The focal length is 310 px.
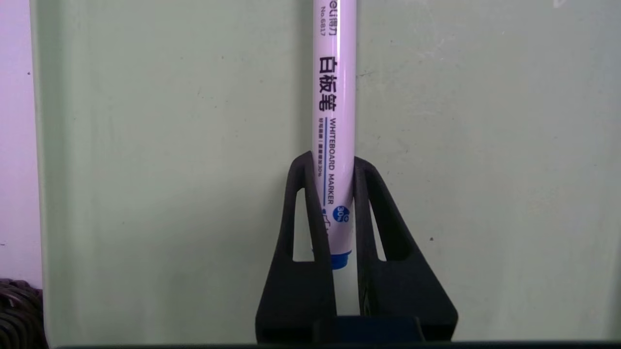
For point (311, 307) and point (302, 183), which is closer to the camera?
point (311, 307)

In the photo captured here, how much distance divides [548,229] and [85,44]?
0.222 metres

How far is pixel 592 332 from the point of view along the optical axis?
0.135 m

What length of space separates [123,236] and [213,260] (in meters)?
0.046

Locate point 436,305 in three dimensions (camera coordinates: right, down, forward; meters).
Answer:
(0.035, 0.036, 0.086)

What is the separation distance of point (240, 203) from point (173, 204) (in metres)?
0.033

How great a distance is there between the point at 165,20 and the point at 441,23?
0.393ft

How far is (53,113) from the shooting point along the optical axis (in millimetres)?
141

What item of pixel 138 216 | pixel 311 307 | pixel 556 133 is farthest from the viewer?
pixel 138 216

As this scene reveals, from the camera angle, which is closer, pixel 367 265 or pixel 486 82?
pixel 367 265

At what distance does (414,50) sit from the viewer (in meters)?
0.130

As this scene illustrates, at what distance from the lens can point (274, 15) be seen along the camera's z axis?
13.4 centimetres

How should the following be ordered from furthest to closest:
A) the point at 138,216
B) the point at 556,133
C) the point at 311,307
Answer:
1. the point at 138,216
2. the point at 556,133
3. the point at 311,307

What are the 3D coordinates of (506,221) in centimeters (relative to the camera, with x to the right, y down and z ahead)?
(8.5, 1.9, 13.4)

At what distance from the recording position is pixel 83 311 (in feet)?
0.508

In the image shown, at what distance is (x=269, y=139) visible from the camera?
14.0cm

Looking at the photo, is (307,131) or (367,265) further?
(307,131)

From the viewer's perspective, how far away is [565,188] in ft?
0.426

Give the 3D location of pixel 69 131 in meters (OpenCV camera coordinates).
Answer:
(-0.113, -0.021, 0.145)

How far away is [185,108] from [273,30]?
52 millimetres

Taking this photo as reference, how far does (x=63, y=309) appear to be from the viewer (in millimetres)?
150

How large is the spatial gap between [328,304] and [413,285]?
0.026m

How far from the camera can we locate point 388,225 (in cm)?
11.9
